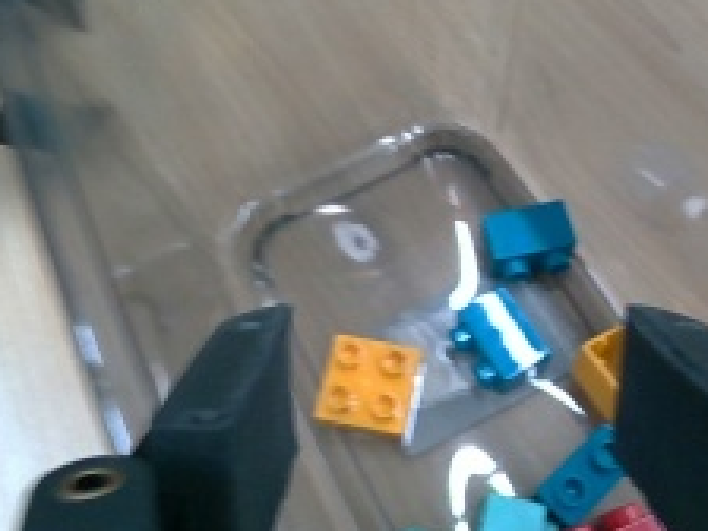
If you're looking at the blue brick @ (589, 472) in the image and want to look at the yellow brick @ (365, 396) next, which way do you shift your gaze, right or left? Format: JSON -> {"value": "left"}
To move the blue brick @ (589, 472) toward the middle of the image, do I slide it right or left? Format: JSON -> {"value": "left"}
